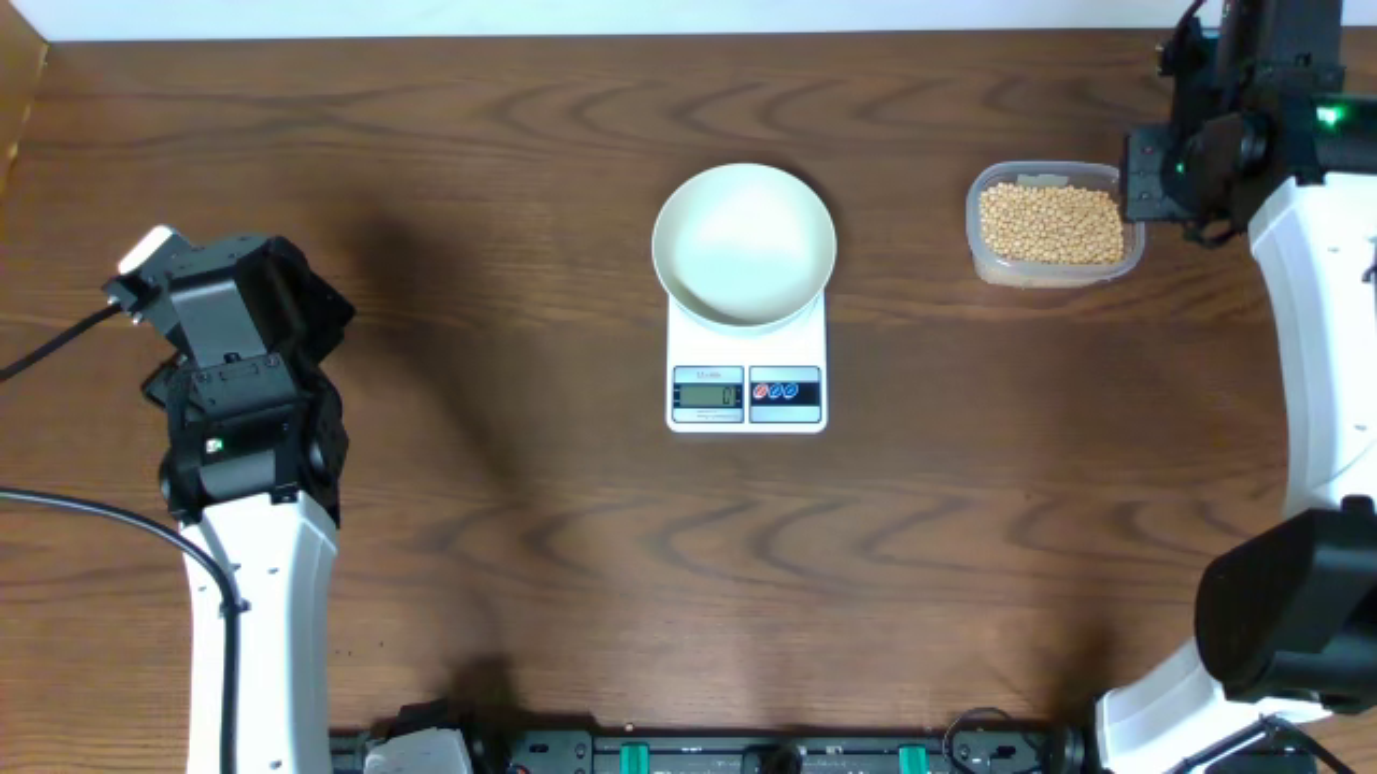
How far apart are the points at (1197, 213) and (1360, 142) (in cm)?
19.0
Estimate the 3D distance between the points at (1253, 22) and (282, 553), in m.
0.608
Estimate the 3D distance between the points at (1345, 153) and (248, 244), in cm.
58.1
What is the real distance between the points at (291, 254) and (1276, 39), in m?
0.624
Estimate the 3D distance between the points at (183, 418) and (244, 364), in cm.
16.6
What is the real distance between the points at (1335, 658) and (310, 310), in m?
0.623
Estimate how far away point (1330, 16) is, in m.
0.545
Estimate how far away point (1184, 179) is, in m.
0.639
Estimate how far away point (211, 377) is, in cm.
53.8
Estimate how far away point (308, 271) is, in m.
0.678
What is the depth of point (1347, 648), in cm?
45.6
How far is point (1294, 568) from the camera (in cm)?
42.7
